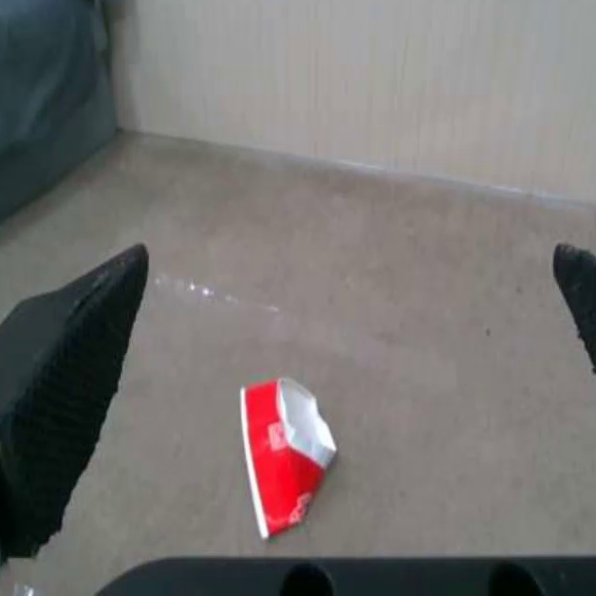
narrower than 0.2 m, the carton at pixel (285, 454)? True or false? True
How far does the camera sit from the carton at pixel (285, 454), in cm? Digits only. 53.2
